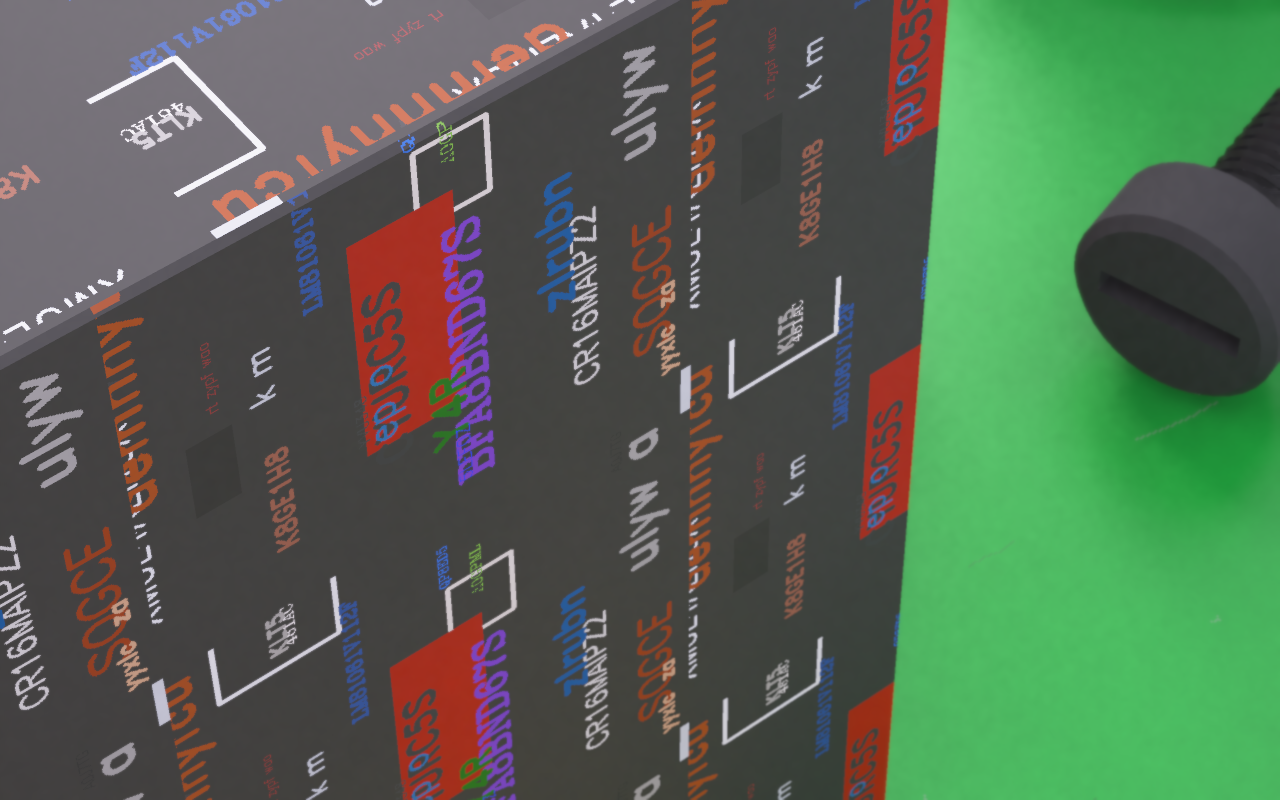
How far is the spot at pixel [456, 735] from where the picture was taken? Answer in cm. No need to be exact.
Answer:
43
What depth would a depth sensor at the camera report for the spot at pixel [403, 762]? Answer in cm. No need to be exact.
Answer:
42
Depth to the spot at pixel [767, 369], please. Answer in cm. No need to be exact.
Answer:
42
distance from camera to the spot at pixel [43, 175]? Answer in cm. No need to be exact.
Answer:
35
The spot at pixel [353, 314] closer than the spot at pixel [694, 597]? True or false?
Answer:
true
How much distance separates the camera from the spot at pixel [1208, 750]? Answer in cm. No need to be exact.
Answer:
56
